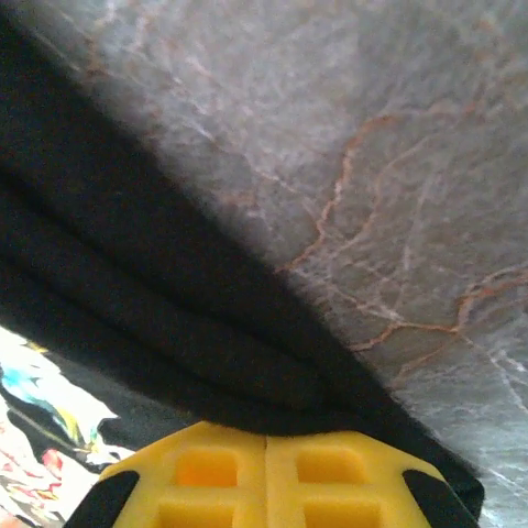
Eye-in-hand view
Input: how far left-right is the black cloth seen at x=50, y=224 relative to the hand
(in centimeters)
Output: 3.7 cm to the left
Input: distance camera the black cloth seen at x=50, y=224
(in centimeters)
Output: 7.1 cm
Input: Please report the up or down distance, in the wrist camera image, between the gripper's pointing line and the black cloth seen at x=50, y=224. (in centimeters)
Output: 4.7 cm up
